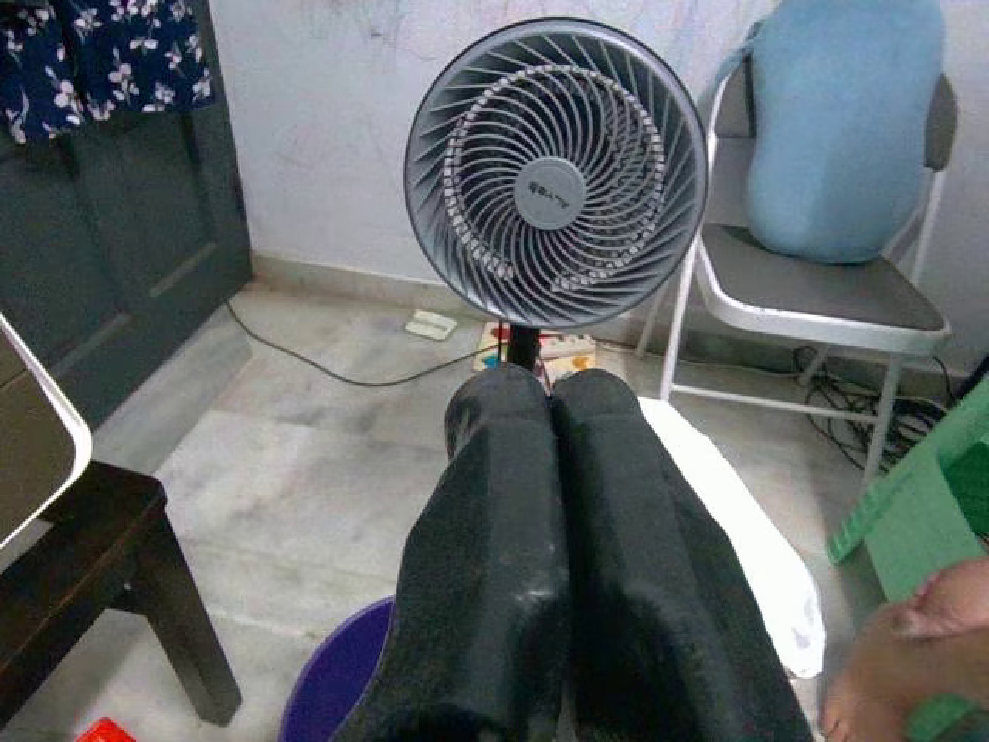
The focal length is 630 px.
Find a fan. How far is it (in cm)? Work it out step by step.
Location: (557, 176)
Edge pixels: (425, 252), (687, 93)
Size in pixels = sqrt((687 - 425)**2 + (252 - 93)**2) = 306 px
Actual size ~ 25.3 cm
Distance from the camera = focal length * actual size / size in pixels = 630 * 25.3 / 306 = 52.1 cm
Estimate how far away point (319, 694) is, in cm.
58.9
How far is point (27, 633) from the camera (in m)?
0.446
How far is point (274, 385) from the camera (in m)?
1.264
